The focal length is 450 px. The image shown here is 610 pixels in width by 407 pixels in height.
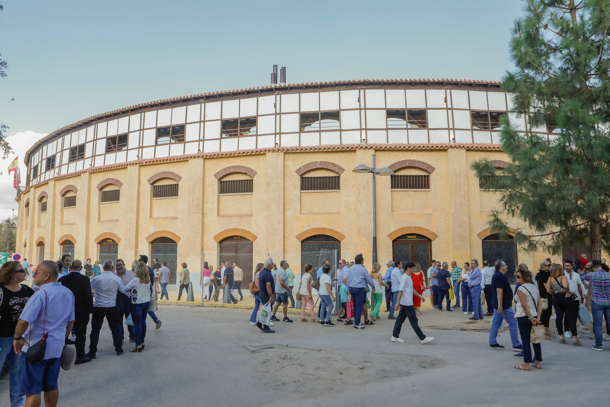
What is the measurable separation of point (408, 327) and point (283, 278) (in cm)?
345

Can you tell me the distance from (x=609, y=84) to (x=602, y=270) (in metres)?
6.29

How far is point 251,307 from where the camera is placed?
52.2 ft

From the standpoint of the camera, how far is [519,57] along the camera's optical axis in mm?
13961

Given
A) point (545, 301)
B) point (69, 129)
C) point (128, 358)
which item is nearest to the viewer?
point (128, 358)

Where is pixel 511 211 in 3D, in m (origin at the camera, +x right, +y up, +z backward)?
(6.74, -0.25, -14.65)

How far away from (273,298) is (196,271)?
11449mm

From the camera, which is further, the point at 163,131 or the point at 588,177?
the point at 163,131

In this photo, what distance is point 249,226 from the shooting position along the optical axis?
2230 cm

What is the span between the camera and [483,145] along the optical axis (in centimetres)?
2141

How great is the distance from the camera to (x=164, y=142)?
2459 centimetres

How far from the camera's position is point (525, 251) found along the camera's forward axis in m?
15.1

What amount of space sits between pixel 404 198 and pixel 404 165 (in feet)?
5.21

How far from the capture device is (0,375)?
20.9 ft

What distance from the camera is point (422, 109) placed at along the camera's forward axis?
21906 mm

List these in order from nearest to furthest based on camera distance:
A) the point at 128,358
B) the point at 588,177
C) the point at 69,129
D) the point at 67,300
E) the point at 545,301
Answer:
the point at 67,300
the point at 128,358
the point at 545,301
the point at 588,177
the point at 69,129

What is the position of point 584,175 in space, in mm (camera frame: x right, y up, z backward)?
(7704, 766, -12406)

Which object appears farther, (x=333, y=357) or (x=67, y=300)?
(x=333, y=357)

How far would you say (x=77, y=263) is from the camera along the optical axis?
7.47 meters

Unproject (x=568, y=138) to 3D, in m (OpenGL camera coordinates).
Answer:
(7.31, 1.79, -12.44)

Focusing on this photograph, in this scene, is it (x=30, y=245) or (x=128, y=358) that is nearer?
(x=128, y=358)

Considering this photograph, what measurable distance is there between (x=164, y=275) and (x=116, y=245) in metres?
8.05

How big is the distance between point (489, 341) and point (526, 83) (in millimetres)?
9011
